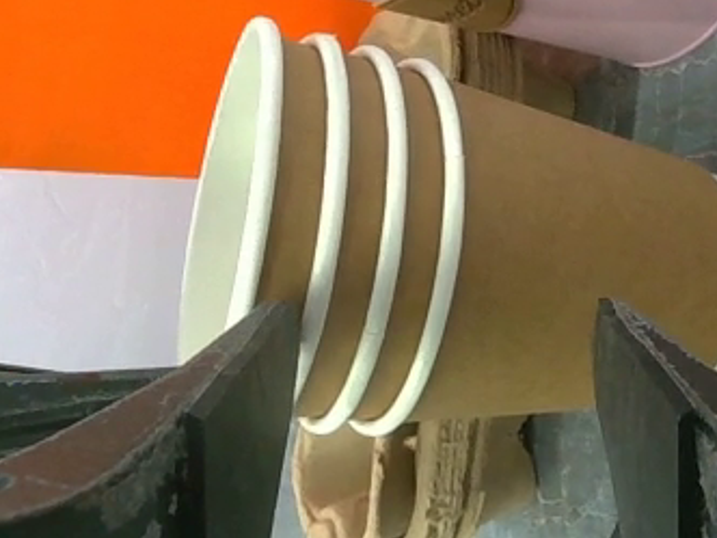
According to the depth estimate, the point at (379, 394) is 17.1cm from the camera.
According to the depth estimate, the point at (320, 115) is 15.6cm from the camera.
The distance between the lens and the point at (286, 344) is 13.9cm.
